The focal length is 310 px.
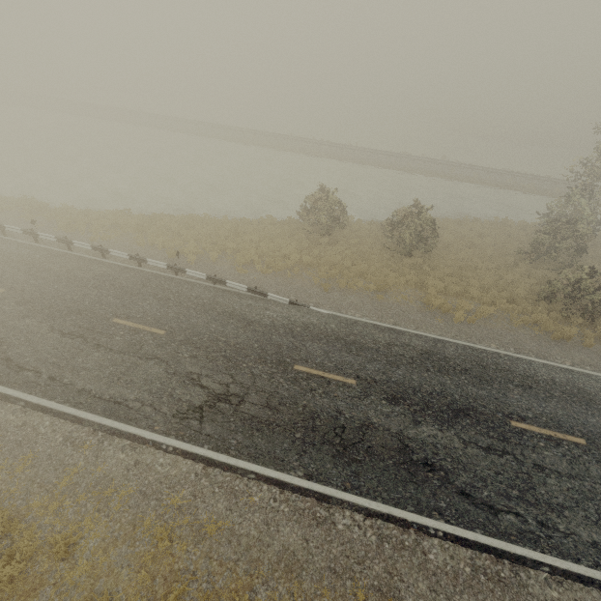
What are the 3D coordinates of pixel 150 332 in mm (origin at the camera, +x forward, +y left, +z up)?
(11798, 5746, -1233)

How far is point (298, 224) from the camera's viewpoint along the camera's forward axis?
20.7 metres

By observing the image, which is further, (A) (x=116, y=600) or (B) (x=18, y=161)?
(B) (x=18, y=161)

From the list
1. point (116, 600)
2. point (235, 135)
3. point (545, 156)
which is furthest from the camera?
point (545, 156)

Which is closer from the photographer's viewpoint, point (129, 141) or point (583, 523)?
point (583, 523)

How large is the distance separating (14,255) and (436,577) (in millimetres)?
20638

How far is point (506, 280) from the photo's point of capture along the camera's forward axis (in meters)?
17.7

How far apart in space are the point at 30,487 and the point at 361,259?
15874 mm

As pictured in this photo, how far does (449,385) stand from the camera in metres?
11.2

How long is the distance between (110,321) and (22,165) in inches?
1009

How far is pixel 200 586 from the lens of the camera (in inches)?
261

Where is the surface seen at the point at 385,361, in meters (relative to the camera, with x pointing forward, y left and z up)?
(11.78, -3.22, -2.33)

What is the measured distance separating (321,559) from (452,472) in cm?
431

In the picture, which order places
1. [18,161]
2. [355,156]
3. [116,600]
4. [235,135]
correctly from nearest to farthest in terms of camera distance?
[116,600] < [18,161] < [355,156] < [235,135]

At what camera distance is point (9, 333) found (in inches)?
440

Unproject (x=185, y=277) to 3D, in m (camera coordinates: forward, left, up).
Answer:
(15.01, 5.61, 1.11)

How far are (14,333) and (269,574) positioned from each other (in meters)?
11.7

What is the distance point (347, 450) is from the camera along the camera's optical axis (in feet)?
29.5

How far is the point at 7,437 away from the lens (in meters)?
8.63

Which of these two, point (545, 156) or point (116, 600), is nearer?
point (116, 600)
